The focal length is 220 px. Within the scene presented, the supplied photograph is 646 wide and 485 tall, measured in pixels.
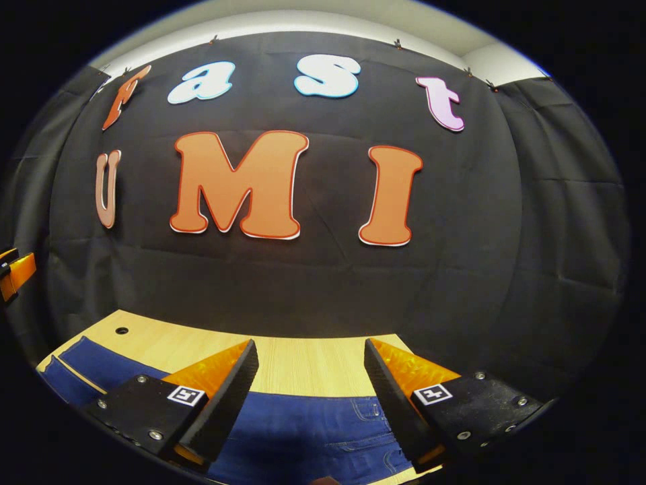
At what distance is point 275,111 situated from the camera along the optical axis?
0.46 metres

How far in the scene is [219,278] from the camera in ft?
1.83

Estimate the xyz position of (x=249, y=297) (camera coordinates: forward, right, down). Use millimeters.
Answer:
(588, -212, 183)

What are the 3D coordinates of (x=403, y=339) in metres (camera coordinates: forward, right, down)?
(0.714, 0.317, 0.419)

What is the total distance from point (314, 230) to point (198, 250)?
0.33 metres

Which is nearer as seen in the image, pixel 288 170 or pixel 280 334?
pixel 288 170

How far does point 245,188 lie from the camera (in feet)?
1.59

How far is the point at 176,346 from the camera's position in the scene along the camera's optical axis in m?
0.48

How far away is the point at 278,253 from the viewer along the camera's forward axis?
54.7cm

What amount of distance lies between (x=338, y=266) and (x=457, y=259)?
1.381 feet

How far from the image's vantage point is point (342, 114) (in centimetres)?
48.6

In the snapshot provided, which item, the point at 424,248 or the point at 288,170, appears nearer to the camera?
the point at 288,170

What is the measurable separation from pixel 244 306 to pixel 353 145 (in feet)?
1.98

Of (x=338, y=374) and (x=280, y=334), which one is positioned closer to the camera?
(x=338, y=374)

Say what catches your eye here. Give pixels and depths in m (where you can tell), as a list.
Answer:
- jeans [313, 431]
- pale wooden tabletop [306, 357]: 0.546 m

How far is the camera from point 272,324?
2.080 ft

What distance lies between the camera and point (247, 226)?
1.671 ft

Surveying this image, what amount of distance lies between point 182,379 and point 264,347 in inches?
23.36
